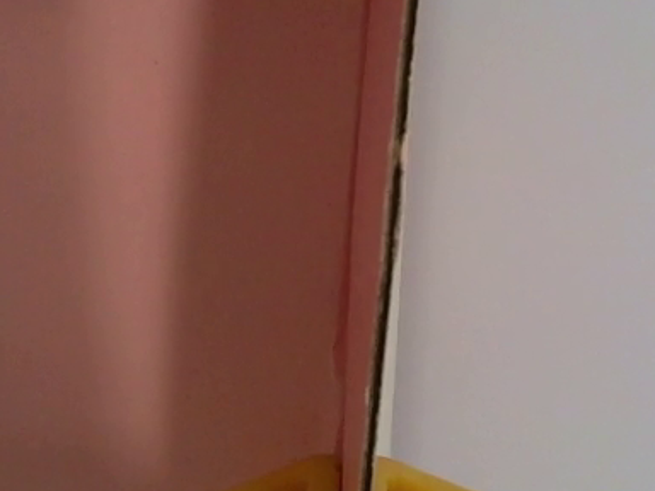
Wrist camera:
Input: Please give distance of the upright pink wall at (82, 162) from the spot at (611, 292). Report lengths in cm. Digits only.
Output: 44.4
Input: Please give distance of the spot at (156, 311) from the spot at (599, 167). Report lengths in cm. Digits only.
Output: 42.3
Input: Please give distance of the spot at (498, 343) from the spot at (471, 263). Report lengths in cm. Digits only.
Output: 6.6
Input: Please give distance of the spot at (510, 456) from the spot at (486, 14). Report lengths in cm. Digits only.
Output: 34.2
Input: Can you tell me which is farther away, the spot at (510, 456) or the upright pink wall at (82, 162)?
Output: spot at (510, 456)
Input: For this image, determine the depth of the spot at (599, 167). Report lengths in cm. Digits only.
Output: 47.0
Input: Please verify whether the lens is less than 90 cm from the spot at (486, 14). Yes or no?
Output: Yes
